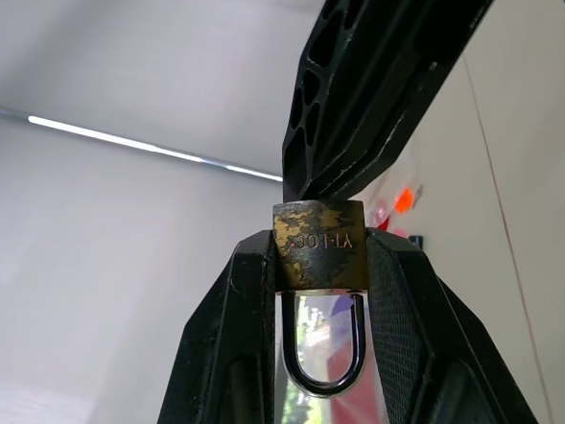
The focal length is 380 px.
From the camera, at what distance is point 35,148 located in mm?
837

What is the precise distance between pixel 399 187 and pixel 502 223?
0.798 feet

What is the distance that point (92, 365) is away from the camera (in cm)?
66.1

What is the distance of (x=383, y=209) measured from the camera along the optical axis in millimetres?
551

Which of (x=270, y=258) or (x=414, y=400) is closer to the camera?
(x=414, y=400)

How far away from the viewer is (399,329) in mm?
69

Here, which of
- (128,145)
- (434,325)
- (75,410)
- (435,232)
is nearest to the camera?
(434,325)

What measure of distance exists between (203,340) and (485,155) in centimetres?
34.0

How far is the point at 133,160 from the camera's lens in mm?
861

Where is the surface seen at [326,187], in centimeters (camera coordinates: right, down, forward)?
(1.2, -0.6, 9.9)

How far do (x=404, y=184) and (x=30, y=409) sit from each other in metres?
0.698

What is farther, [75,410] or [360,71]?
[75,410]

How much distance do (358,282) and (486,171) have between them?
28.6 centimetres

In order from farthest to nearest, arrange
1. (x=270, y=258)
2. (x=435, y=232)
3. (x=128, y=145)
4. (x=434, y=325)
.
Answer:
(x=128, y=145)
(x=435, y=232)
(x=270, y=258)
(x=434, y=325)

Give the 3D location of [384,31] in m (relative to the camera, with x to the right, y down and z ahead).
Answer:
(0.019, -0.034, 0.069)

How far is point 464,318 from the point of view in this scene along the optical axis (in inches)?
2.59

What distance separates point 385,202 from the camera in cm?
55.3

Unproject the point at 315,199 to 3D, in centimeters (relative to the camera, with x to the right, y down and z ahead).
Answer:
(0.9, -0.4, 10.3)

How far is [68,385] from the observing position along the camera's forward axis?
2.110ft

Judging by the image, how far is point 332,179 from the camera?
0.097 metres

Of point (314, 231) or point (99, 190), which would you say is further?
point (99, 190)
